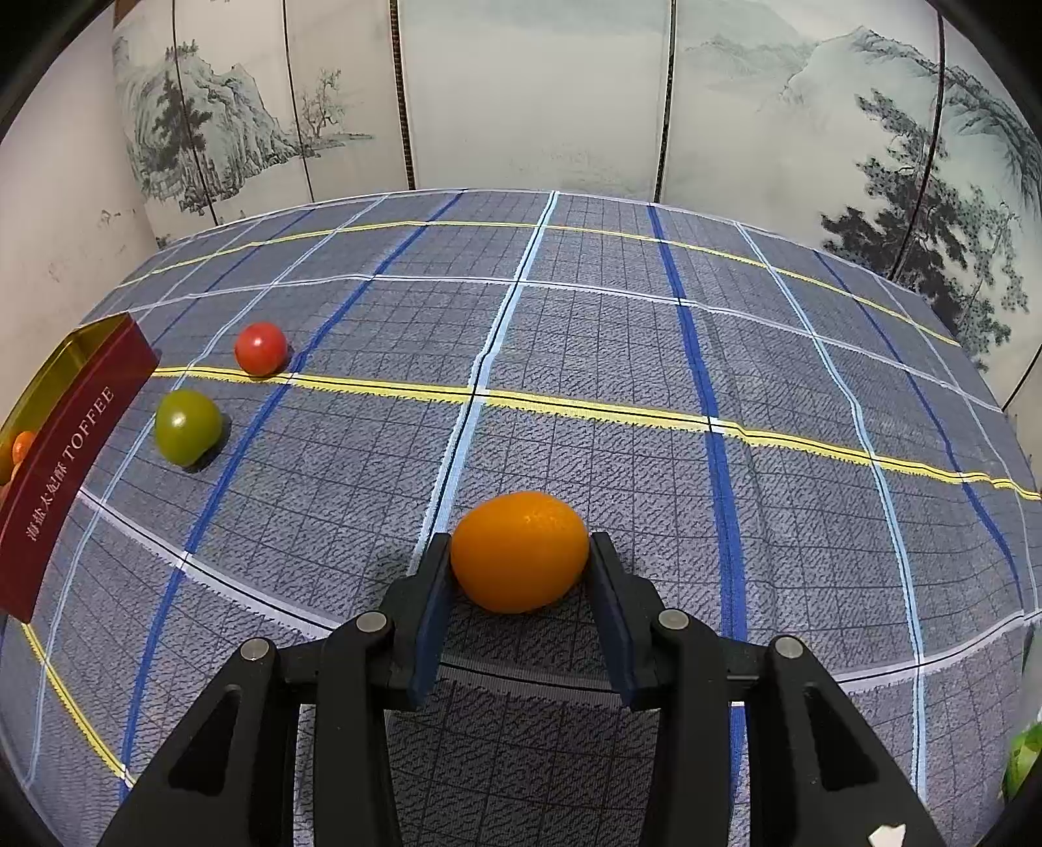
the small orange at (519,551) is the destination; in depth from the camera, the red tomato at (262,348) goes closer
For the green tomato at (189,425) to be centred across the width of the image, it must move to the right.
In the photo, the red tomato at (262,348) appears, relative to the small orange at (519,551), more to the left.
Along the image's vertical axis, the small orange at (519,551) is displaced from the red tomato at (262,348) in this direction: down.
